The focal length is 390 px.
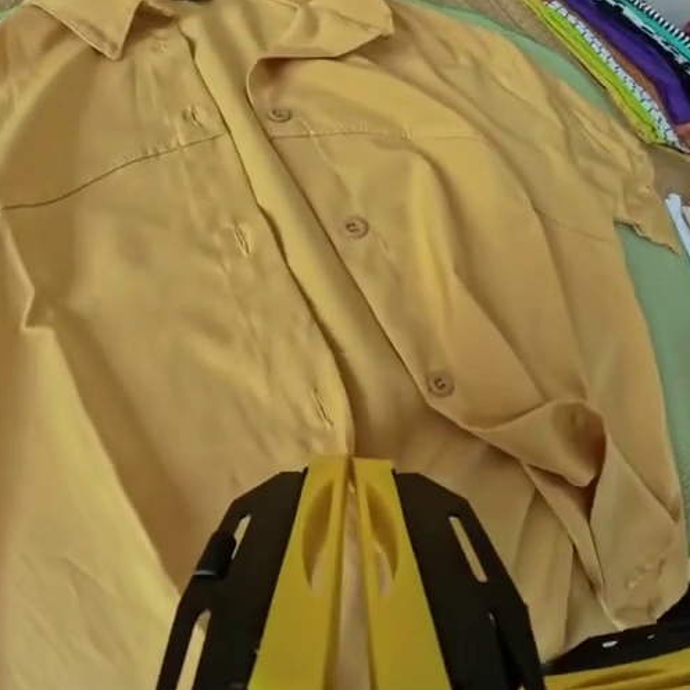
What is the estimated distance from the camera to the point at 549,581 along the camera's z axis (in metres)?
0.157

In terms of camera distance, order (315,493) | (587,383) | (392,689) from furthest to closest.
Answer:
(587,383), (315,493), (392,689)

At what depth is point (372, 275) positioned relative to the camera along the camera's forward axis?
7.14 inches

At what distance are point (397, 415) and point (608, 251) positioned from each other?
0.222m

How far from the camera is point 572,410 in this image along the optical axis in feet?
0.566

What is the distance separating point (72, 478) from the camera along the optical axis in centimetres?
11.6

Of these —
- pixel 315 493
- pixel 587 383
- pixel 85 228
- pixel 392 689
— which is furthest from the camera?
pixel 587 383

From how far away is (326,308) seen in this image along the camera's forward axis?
0.558 feet

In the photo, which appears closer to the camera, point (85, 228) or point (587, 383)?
point (85, 228)

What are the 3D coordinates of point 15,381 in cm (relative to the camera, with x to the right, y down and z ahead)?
(-12.5, 0.3, 12.0)

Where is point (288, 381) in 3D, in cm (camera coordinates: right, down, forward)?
(-2.2, 1.4, 15.4)

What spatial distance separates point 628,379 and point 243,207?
243 millimetres

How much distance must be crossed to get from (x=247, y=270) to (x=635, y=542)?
0.265m

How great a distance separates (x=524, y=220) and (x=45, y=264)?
0.243 metres

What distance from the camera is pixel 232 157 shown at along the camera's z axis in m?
0.180

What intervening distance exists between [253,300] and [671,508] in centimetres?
30.0

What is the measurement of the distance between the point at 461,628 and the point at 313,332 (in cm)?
12.6

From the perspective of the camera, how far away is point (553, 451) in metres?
0.163

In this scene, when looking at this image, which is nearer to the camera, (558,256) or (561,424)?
(561,424)

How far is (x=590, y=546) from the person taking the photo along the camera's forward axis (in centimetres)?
16.5

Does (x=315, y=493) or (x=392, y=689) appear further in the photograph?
(x=315, y=493)

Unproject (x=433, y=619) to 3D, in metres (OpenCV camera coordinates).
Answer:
(0.018, 0.051, 0.060)

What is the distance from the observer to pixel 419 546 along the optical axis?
79 mm
